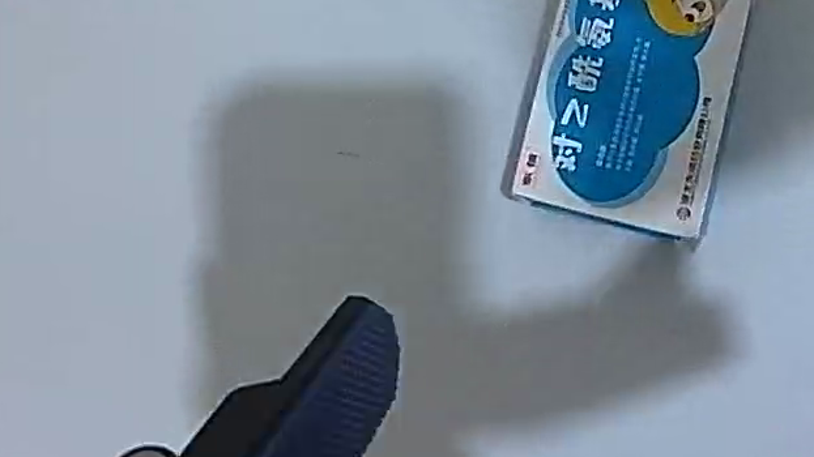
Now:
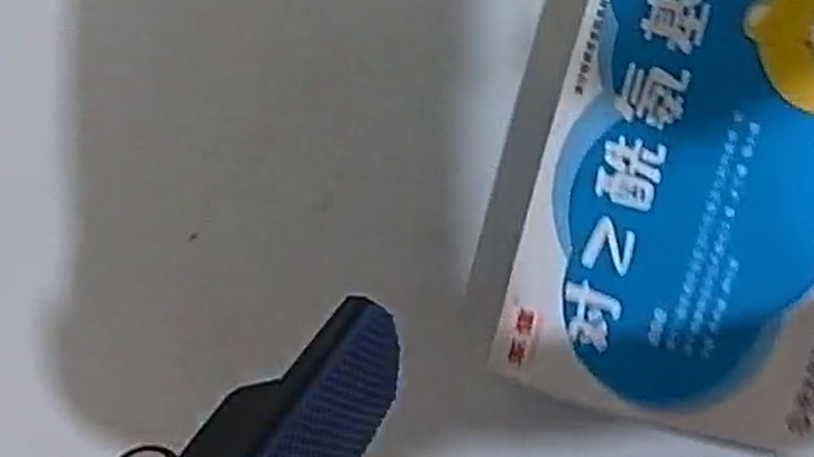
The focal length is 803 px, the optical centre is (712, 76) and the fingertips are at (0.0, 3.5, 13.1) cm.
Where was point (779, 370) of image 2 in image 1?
[670, 180]
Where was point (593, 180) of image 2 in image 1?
[567, 79]
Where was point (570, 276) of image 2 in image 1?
[555, 131]
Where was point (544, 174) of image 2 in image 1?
[541, 79]
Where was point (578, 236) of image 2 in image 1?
[559, 109]
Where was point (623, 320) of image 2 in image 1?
[583, 153]
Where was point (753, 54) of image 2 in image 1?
[645, 7]
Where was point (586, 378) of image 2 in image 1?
[564, 190]
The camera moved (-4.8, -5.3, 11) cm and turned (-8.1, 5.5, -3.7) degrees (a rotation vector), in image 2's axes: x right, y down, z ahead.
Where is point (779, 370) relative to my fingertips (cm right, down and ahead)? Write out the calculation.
Same point in image 1: (670, 180)
Lens distortion: small
Corrected for the turn = (670, 180) rotated by (8.1, -5.5, 3.7) degrees = (590, 61)
Disparity in y = 61 - 370 = -309 px
Pixels from centre = 61 - 76 = -15 px
Depth = (focal length · move down - pixels from centre · move ahead) / disparity = (803 · (-5.3) - (-15) · 11) / (-309) = (-4255.9 - (-165)) / (-309) = -4090.9 / (-309) = 13.2 cm
Right of the camera ≈ 1.2 cm
Down from the camera ≈ 5.1 cm
From the fingertips = (right, down, depth) - fingertips = (1.2, 5.1, 13.2) - (0.0, 3.5, 13.1) = (1.2, 1.6, 0.1) cm
Would closing now pinch that exact spot? maybe
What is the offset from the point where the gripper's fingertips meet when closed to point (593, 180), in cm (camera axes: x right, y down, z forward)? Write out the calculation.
Same point in image 1: (567, 79)
Lens distortion: small
Corrected for the turn = (567, 79) rotated by (8.1, -5.5, 3.7) degrees = (488, -49)
Disparity in y = -49 - 180 = -229 px
Pixels from centre = -49 - 76 = -125 px
Depth = (focal length · move down - pixels from centre · move ahead) / disparity = (803 · (-5.3) - (-125) · 11) / (-229) = (-4255.9 - (-1375)) / (-229) = -2880.9 / (-229) = 12.6 cm
Right of the camera = (x - centre x) · depth / focal length = (593 - 712) · 12.6 / 803 = -1.9 cm
Down from the camera = (y - centre y) · depth / focal length = (180 - 76) · 12.6 / 803 = 1.6 cm
From the fingertips = (right, down, depth) - fingertips = (-1.9, 1.6, 12.6) - (0.0, 3.5, 13.1) = (-1.9, -1.9, -0.5) cm
Would closing now pinch that exact spot? no
